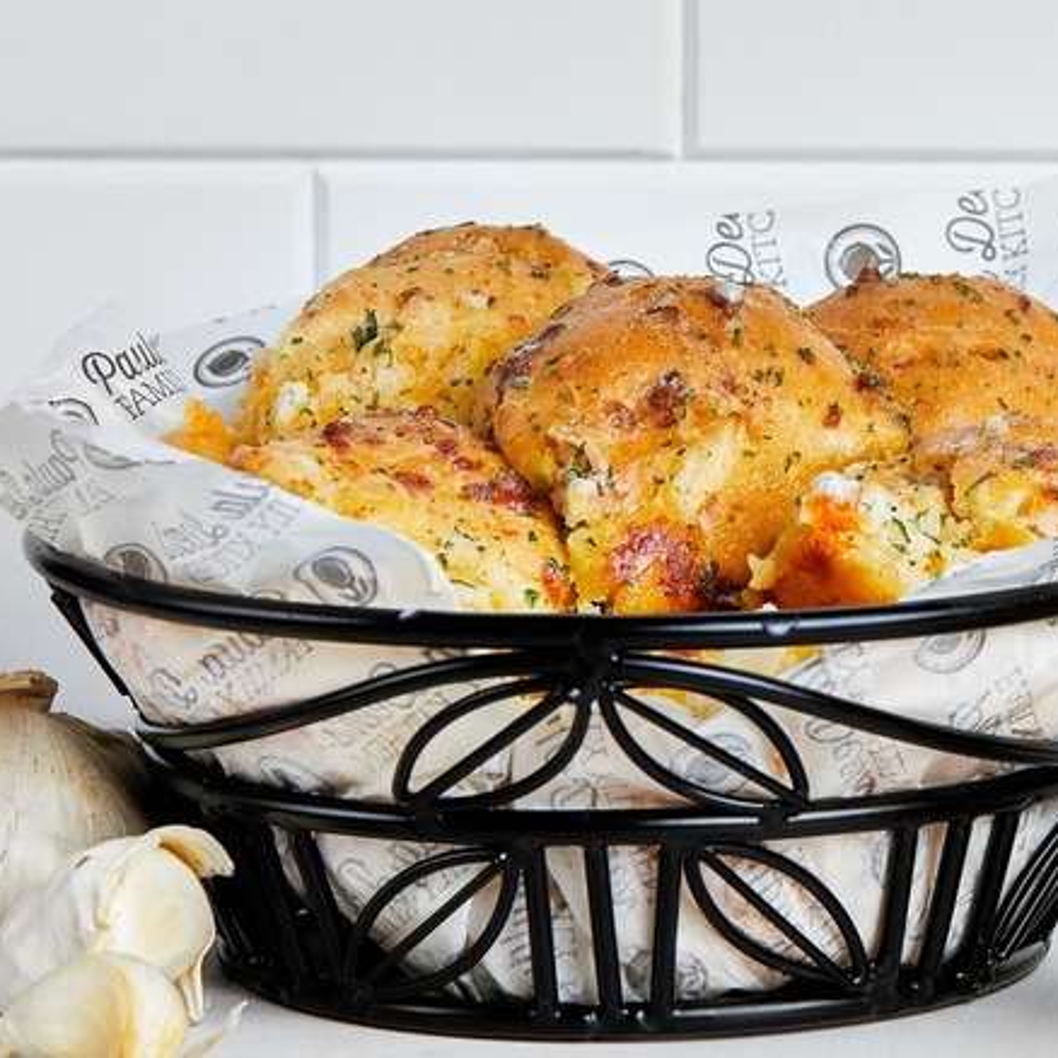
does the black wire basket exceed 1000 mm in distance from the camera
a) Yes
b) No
b
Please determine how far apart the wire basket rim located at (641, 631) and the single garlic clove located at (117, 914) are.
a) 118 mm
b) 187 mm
a
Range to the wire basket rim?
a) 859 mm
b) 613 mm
b
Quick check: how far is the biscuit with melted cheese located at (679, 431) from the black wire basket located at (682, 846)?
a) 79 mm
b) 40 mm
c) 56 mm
a
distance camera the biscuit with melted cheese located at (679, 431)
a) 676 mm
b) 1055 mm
a
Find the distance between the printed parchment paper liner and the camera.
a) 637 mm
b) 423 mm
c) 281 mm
a
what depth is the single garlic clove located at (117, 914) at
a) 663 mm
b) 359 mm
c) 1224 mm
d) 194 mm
a
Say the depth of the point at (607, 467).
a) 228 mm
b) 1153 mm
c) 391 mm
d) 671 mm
d
